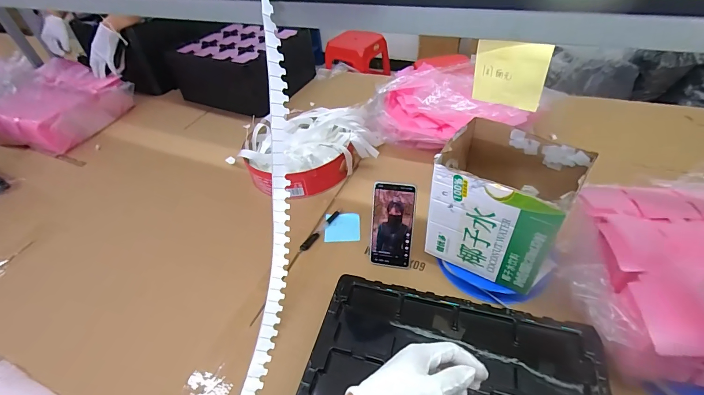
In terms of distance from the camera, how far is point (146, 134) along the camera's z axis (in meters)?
1.120

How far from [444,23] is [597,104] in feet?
5.793

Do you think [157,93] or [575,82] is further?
[575,82]

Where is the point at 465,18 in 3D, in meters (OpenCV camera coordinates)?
(0.773, -1.217, 2.357)

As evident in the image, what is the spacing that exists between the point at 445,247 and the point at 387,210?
0.123m

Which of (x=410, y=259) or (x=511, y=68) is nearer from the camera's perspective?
(x=511, y=68)

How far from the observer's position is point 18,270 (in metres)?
0.778

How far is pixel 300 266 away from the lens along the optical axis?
0.691 meters

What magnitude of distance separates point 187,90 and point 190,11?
0.909 feet

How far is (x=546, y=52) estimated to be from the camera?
1.157 feet

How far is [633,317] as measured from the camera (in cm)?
43.4

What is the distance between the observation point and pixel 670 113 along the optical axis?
0.940 metres

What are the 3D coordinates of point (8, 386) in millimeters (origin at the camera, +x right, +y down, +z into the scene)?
(-1037, 573, 1046)

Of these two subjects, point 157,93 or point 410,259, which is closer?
point 410,259

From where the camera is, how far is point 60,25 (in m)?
1.188

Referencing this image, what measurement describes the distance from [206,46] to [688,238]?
4.270 feet

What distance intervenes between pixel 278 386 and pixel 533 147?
0.550 meters

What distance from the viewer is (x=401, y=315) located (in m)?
0.525

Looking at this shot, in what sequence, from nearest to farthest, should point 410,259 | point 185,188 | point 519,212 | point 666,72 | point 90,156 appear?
1. point 519,212
2. point 410,259
3. point 90,156
4. point 185,188
5. point 666,72

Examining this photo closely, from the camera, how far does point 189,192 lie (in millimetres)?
1292

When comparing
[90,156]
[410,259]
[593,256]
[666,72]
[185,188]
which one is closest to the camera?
[593,256]

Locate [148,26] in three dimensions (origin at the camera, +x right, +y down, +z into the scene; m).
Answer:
(-0.646, -0.545, 1.100)

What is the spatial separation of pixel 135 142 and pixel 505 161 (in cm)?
108.8
